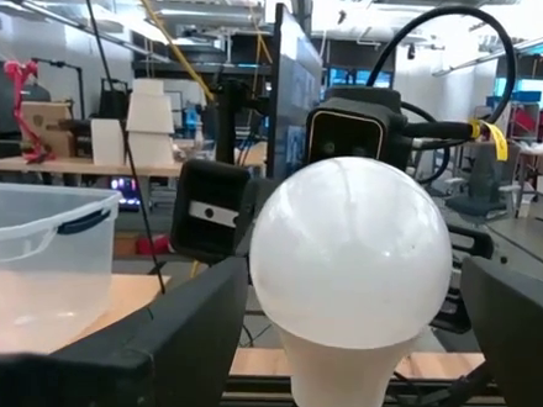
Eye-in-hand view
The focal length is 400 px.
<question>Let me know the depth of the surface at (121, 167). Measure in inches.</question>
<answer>90.9</answer>
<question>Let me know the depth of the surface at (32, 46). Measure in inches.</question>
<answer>200.4</answer>
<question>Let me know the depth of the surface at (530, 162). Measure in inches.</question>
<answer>187.0</answer>
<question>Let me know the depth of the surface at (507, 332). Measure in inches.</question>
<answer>3.1</answer>
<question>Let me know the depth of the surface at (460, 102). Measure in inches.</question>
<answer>214.5</answer>
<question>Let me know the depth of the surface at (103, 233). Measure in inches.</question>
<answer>31.7</answer>
